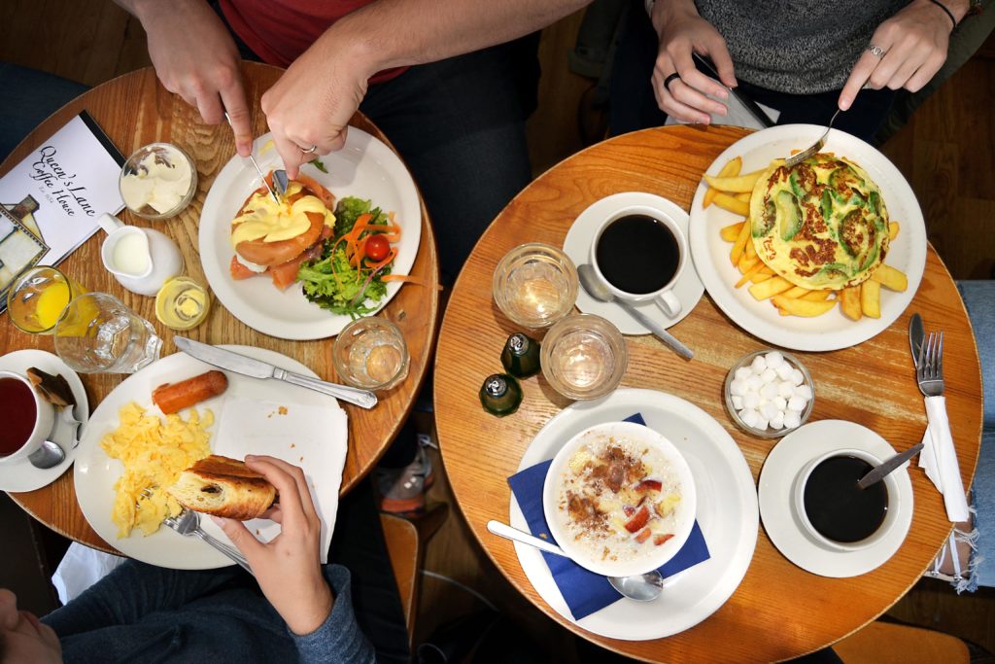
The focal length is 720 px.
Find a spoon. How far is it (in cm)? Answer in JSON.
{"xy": [621, 584], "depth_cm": 68.0}
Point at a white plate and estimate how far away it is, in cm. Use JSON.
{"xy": [236, 447], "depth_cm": 75.4}
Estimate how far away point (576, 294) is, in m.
0.73
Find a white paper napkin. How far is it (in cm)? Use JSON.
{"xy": [292, 447], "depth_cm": 74.2}
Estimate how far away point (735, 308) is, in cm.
71.8
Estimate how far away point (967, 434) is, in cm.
72.2
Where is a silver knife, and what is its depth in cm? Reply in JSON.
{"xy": [271, 372], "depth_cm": 73.6}
